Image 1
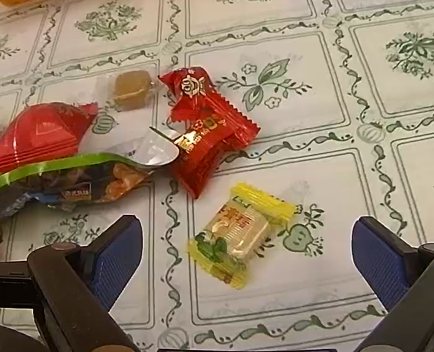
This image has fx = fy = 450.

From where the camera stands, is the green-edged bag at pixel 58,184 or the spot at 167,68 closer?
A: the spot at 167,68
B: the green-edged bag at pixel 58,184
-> B
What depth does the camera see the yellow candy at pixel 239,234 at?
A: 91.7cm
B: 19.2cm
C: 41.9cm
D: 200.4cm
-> B
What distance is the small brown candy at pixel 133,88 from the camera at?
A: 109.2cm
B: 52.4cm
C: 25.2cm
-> C
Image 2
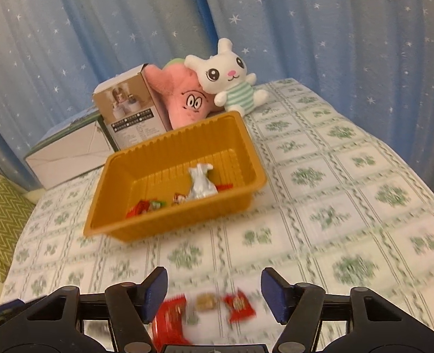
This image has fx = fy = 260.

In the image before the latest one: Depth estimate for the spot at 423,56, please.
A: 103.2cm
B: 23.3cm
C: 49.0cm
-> B
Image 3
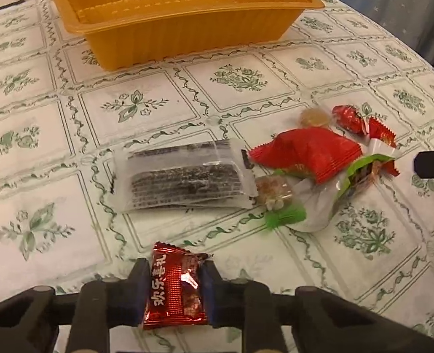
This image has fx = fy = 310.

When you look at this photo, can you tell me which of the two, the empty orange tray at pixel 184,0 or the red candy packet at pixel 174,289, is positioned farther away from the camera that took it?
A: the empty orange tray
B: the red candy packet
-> A
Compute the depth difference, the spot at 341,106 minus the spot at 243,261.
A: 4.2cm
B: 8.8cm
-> B
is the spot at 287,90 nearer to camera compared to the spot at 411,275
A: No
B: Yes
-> A
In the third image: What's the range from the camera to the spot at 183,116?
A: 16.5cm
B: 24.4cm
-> B
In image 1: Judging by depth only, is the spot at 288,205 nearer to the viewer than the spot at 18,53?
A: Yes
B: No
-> A
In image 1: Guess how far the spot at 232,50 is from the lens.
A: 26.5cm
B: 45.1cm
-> A
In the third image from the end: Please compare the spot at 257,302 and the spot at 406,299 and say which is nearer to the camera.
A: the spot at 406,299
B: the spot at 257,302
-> A
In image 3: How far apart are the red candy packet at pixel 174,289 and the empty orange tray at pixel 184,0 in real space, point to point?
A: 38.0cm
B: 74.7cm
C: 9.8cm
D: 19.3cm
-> A
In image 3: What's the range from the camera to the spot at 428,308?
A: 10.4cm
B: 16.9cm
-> B
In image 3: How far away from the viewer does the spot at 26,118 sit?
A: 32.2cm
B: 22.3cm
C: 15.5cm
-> B
